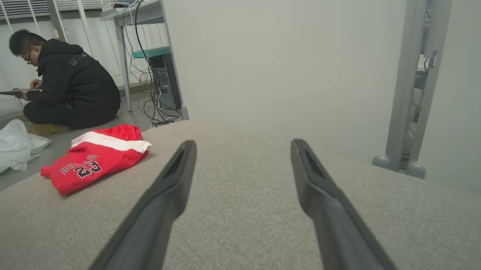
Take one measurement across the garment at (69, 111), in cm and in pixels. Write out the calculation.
True span ~ 17.5 cm
Edges: (68, 126), (71, 103)
Span in pixels = sqrt((71 - 68)**2 + (126 - 103)**2) = 23 px
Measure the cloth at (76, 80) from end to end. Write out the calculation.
True span ~ 40.4 cm
Edges: (72, 103), (83, 51)
Span in pixels = sqrt((83 - 72)**2 + (103 - 51)**2) = 53 px
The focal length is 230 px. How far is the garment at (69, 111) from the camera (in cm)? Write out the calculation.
Depth = focal length * true span / span in pixels = 230 * 17.5 / 23 = 175.0 cm
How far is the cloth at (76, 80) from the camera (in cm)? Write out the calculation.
Depth = focal length * true span / span in pixels = 230 * 40.4 / 53 = 175.3 cm
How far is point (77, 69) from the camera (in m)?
1.667
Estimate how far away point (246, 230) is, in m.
0.243
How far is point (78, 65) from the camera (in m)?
1.678
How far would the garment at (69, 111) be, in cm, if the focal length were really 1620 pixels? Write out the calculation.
Depth = focal length * true span / span in pixels = 1620 * 17.5 / 23 = 1232.6 cm
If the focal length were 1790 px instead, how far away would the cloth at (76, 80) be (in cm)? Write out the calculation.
Depth = focal length * true span / span in pixels = 1790 * 40.4 / 53 = 1364.5 cm
